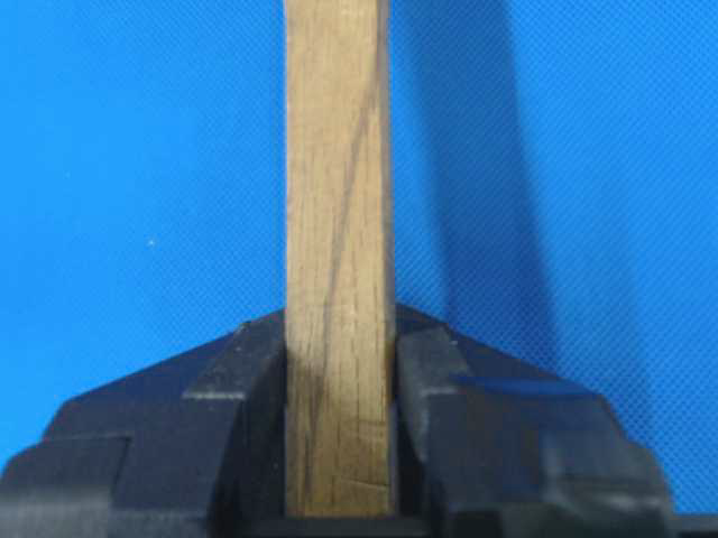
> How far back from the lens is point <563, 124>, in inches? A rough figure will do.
5 in or so.
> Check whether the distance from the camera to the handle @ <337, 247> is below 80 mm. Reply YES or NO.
NO
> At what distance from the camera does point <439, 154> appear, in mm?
Around 143 mm.
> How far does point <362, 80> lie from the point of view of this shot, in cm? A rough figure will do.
Maybe 11 cm.
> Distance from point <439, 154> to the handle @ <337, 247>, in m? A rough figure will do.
~0.04 m
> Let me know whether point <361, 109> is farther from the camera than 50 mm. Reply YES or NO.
YES
